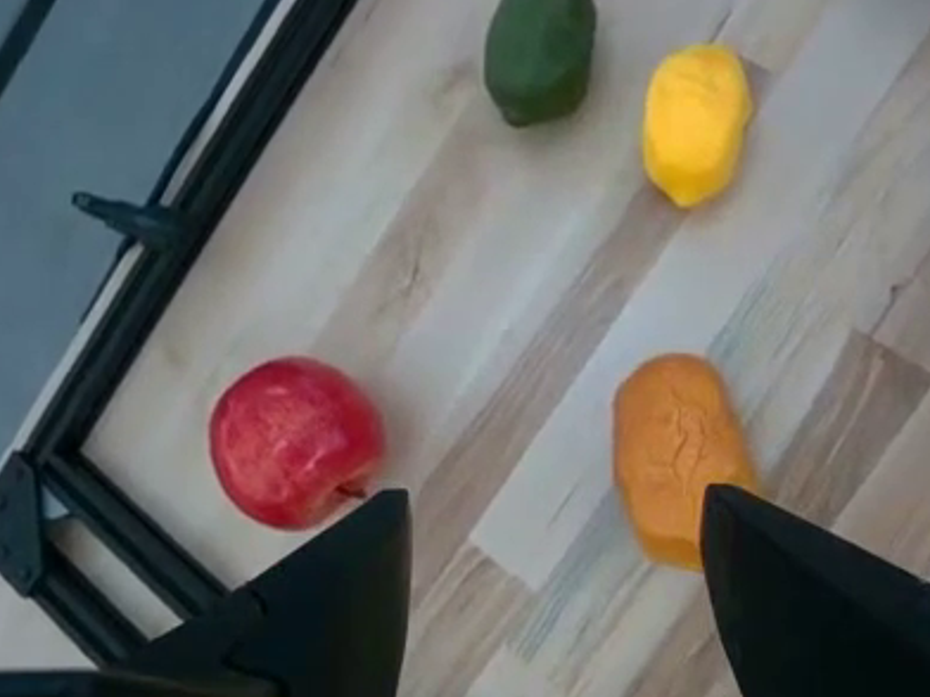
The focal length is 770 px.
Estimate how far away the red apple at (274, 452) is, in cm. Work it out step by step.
Real size: about 7.7 cm
Edge pixels: (223, 487), (363, 394)
Apparent size = sqrt((363 - 223)^2 + (487 - 394)^2) = 168 px
Distance = focal length * real size / apparent size = 770 * 7.7 / 168 = 35.3 cm
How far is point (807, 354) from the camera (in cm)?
34.7
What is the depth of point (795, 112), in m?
0.359
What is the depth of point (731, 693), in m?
0.343
